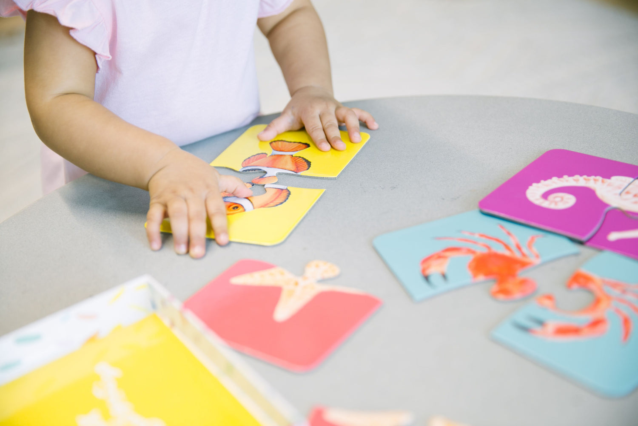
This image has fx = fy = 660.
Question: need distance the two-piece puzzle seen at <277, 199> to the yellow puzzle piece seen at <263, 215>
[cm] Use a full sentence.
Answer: In the real scene, the two-piece puzzle seen at <277, 199> and the yellow puzzle piece seen at <263, 215> are separated by 1.9 cm, point to point.

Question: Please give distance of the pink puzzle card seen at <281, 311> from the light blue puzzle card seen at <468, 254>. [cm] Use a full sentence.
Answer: The Euclidean distance from the pink puzzle card seen at <281, 311> to the light blue puzzle card seen at <468, 254> measures 10.3 cm.

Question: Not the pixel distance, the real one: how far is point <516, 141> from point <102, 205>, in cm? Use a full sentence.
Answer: The 3D distance between point <516, 141> and point <102, 205> comes to 28.1 cm.

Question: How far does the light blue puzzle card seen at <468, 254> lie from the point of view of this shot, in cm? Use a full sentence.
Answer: Relative to the camera, the light blue puzzle card seen at <468, 254> sits at a depth of 34.8 cm.

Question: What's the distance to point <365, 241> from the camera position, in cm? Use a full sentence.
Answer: Point <365, 241> lies at roughly 36.8 cm from the camera.

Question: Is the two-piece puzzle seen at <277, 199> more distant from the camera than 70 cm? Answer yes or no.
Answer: No.

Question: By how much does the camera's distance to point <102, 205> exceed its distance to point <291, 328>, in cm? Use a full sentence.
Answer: From the camera, point <102, 205> is more distant than point <291, 328> by 11.1 cm.

